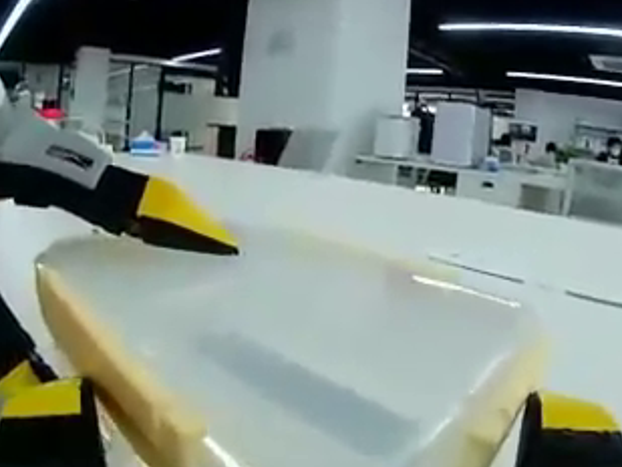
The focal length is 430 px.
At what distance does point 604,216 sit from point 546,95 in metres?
4.057

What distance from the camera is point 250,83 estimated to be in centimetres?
339.8

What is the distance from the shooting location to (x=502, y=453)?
0.169 metres

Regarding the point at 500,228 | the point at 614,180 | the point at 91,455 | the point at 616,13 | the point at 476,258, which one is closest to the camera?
the point at 91,455

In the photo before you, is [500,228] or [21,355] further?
[500,228]

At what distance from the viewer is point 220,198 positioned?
80.5 centimetres

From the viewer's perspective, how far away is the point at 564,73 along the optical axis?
14.618 ft

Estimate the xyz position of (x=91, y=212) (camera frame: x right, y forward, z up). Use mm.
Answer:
(-99, 173, 8)

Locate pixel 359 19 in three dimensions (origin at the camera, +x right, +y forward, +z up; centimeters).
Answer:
(36.6, 290.8, 161.1)

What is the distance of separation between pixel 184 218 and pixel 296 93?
3091 millimetres

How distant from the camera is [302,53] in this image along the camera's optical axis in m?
2.993

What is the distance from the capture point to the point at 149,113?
5118mm

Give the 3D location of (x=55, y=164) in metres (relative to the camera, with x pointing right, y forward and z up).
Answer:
(-0.113, 0.162, 0.029)

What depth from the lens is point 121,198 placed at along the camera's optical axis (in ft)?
0.557

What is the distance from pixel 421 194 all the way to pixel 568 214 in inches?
50.08

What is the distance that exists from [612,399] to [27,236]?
1.935 feet

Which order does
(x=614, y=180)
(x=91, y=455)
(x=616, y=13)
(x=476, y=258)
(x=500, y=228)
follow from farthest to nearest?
(x=616, y=13) → (x=614, y=180) → (x=500, y=228) → (x=476, y=258) → (x=91, y=455)

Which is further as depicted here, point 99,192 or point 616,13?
point 616,13

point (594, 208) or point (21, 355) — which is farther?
point (594, 208)

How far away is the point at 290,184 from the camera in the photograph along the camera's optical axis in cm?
105.9

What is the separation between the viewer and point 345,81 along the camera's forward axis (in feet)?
9.653

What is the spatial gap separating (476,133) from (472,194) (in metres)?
0.371

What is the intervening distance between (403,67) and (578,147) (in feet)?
10.069
